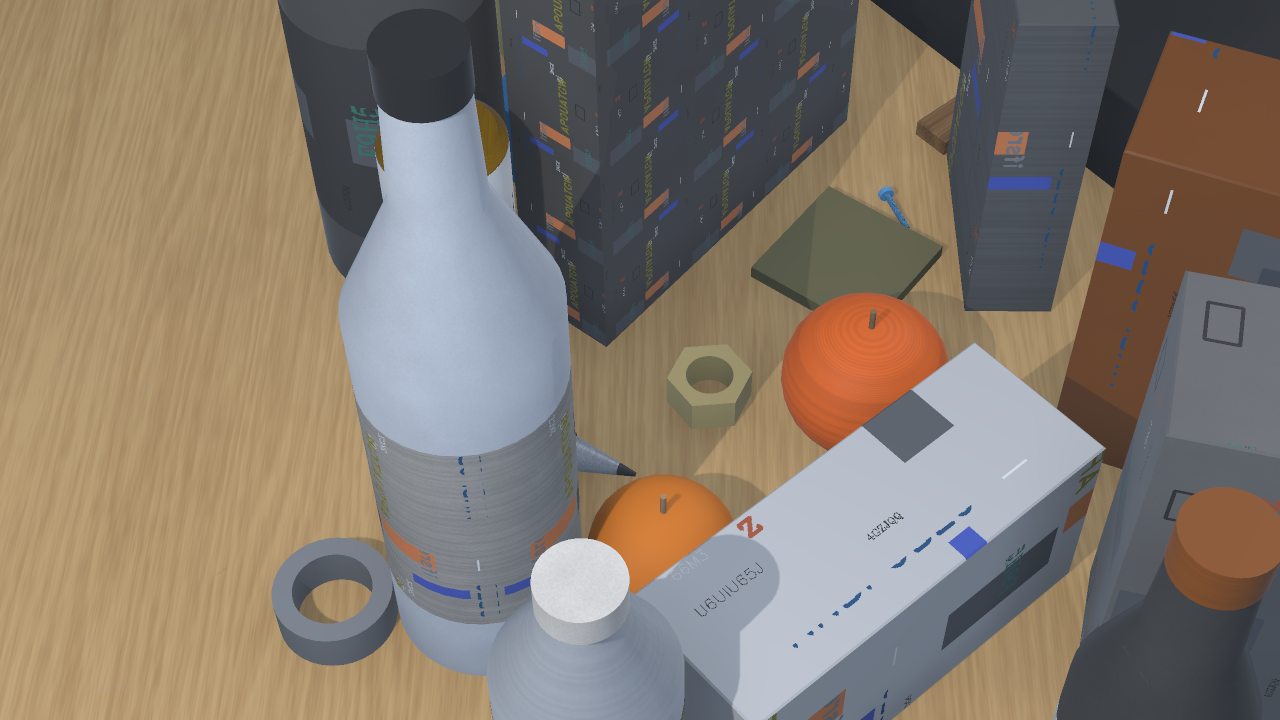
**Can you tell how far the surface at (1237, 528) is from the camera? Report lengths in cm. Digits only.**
54.6

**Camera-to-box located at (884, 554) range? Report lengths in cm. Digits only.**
70.9

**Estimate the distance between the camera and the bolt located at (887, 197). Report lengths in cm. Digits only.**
93.1

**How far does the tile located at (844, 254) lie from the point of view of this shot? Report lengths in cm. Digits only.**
90.6

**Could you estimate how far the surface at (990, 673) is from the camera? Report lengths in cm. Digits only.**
77.9

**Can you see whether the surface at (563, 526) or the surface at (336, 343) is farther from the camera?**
surface at (336, 343)

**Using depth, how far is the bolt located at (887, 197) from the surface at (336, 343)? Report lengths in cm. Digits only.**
26.6

